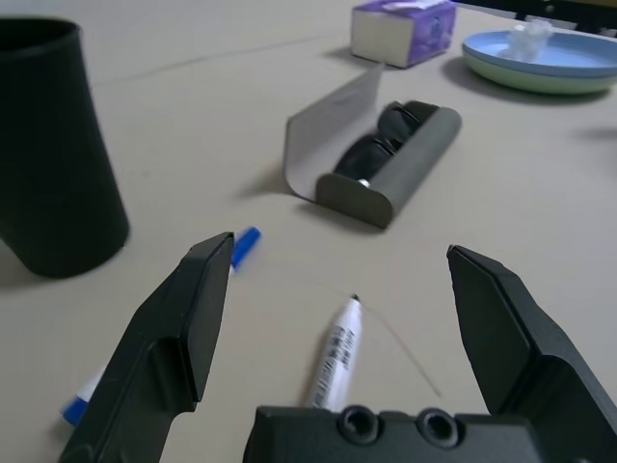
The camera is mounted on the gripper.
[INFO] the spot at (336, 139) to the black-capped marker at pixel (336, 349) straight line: 19.9 centimetres
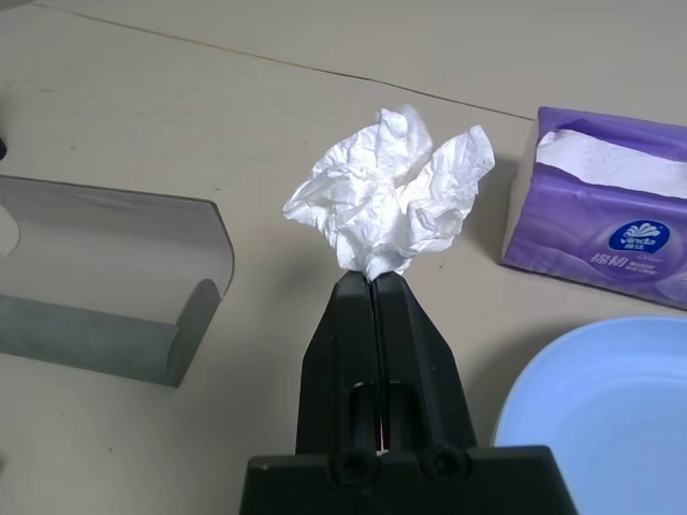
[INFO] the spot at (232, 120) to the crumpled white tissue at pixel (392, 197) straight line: 33.0 centimetres
